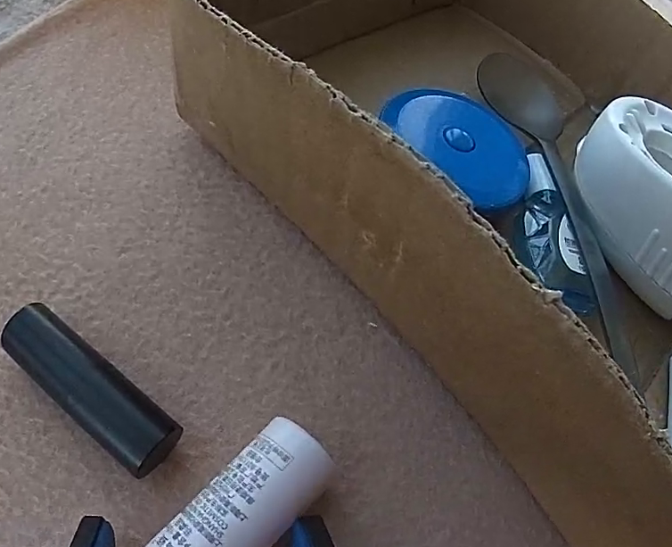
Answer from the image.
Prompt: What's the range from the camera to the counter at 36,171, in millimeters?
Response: ~160 mm

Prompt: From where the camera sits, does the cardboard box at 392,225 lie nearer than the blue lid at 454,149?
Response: Yep

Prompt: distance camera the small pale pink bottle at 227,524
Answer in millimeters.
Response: ~103 mm

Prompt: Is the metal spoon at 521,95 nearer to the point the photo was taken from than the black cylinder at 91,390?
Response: Nope

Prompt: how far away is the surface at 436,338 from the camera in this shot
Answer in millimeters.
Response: ~132 mm

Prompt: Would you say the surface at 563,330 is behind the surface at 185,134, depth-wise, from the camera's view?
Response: Nope

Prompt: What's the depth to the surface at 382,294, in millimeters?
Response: ~141 mm

